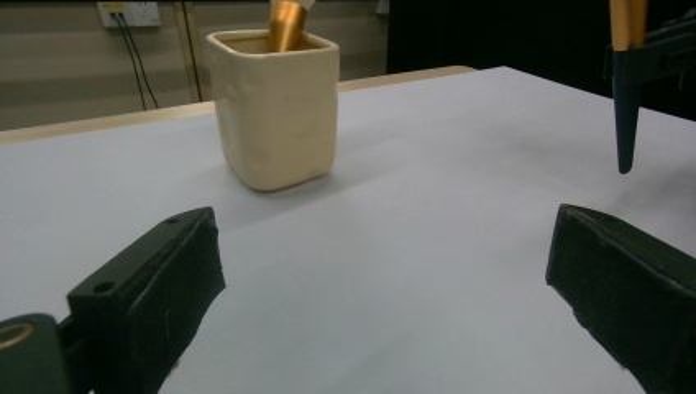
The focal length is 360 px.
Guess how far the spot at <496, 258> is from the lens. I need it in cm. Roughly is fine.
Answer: About 24 cm
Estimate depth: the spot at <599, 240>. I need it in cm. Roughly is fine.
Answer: About 7 cm
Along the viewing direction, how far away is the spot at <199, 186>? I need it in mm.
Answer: About 294 mm
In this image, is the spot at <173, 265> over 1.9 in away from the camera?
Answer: Yes
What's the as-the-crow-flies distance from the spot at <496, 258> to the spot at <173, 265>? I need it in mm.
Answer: About 221 mm
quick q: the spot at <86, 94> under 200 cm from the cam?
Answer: Yes
